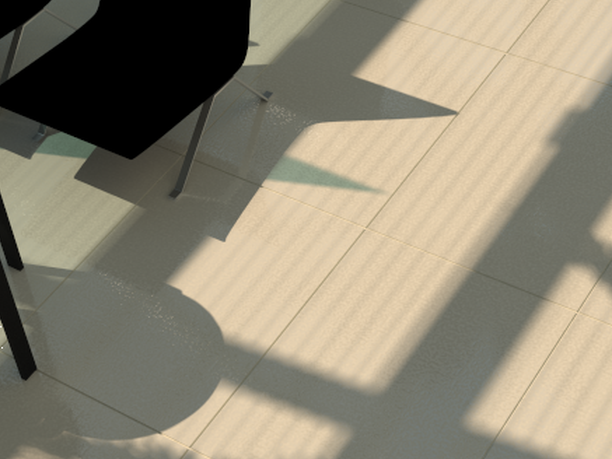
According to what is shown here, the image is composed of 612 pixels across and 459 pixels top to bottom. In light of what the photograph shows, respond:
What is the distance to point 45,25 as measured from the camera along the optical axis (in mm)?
5488

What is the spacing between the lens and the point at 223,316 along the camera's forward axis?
426 cm

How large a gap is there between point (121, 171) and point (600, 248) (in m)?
1.82

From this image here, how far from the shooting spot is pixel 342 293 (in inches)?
170

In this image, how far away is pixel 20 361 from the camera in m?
4.02

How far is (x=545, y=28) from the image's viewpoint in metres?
5.30

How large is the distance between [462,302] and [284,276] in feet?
2.07

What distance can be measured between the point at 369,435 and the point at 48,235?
1501 millimetres

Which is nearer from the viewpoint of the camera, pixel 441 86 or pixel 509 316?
pixel 509 316

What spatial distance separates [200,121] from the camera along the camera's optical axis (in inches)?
184

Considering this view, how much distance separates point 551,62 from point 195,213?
5.26 feet

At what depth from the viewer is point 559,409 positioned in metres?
3.94

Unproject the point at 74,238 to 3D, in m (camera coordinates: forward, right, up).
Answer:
(4.56, -0.86, -0.03)

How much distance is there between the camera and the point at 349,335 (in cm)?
418

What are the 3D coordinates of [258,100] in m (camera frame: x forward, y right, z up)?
(5.07, -0.20, 0.51)

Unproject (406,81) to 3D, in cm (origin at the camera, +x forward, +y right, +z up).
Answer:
(511, 40, 58)

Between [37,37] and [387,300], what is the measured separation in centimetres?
214

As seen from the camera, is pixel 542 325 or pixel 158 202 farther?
pixel 158 202

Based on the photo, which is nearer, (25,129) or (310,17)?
(25,129)

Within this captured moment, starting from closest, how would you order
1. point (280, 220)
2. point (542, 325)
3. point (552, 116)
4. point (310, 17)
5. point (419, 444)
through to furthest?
1. point (419, 444)
2. point (542, 325)
3. point (280, 220)
4. point (552, 116)
5. point (310, 17)

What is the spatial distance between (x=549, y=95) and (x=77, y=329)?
2.09m

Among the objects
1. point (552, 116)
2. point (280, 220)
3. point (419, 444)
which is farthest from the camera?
point (552, 116)

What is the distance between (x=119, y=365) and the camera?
412 centimetres
